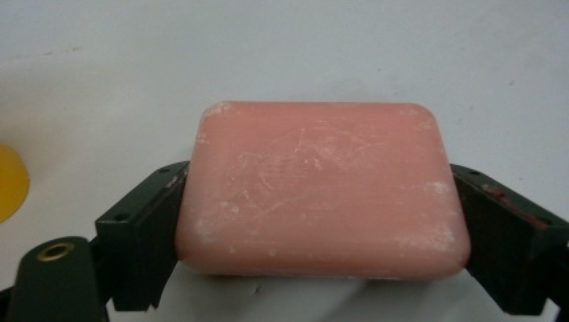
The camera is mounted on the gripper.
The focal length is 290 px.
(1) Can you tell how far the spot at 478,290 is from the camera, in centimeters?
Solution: 9.0 centimeters
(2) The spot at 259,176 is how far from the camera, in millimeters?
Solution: 73 millimeters
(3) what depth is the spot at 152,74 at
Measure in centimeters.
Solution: 14.1 centimeters
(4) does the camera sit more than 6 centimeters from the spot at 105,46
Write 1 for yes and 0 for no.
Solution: 1
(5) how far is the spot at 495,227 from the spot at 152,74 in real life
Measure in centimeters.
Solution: 14.7 centimeters
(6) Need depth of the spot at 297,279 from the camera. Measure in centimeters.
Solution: 9.4 centimeters
